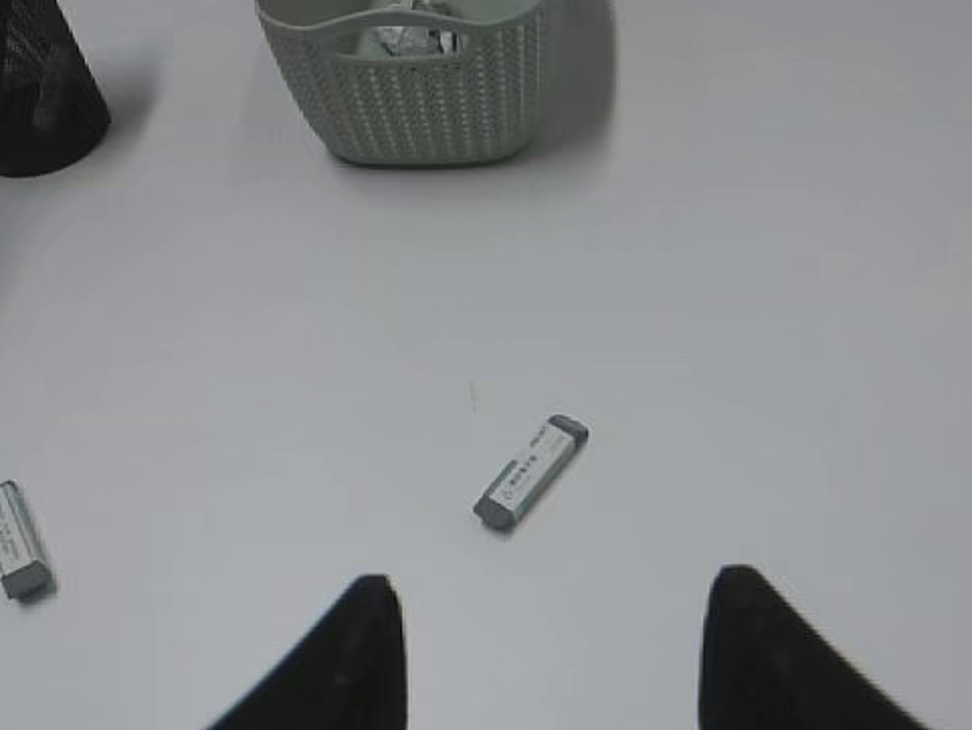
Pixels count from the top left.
the basket located at [465, 106] alignment move from the gripper axis (centimeters)	left by 3.7 and up by 2.1
the basket located at [465, 106] along-axis distance ahead of gripper (centimeters)	41.9
